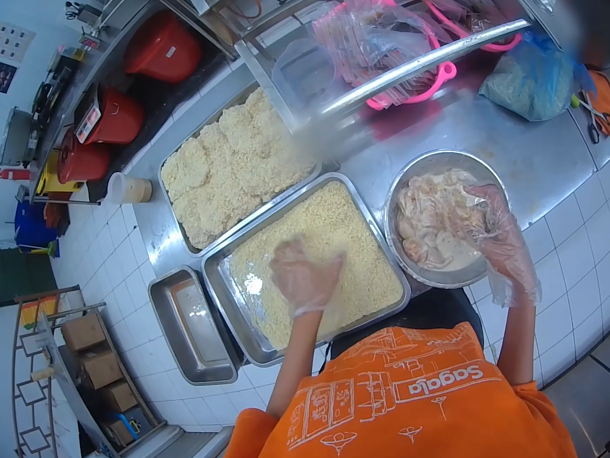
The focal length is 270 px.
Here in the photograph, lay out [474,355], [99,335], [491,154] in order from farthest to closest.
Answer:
[99,335] > [491,154] > [474,355]

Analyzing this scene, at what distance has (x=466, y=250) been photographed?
434 mm

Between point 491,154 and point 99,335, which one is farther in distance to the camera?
point 99,335

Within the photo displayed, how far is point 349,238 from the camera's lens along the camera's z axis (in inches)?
19.77

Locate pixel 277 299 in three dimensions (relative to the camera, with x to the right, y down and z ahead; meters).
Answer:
(-0.060, 0.154, 0.567)

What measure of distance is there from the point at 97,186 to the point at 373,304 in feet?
8.886

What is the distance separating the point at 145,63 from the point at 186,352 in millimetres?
1601

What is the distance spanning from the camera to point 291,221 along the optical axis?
54.2 centimetres

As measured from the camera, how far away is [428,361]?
241 millimetres

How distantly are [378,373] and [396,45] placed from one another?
0.484 metres

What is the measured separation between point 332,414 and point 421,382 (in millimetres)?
92

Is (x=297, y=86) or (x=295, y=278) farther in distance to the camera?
(x=297, y=86)

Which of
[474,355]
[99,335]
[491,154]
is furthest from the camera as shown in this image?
[99,335]

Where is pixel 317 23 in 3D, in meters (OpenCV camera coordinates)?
(0.024, -0.414, 0.420)

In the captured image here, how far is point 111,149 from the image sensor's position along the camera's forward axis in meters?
1.642

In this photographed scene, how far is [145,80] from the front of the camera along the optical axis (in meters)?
1.553

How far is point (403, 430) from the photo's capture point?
16.8cm

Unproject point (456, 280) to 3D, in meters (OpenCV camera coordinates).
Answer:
(0.260, 0.089, 0.399)

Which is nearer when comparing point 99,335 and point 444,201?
point 444,201

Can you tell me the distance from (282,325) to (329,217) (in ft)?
0.854

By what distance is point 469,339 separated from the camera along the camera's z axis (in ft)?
0.844

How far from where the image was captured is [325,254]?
501 millimetres

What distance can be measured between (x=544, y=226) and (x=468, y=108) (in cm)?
105.0
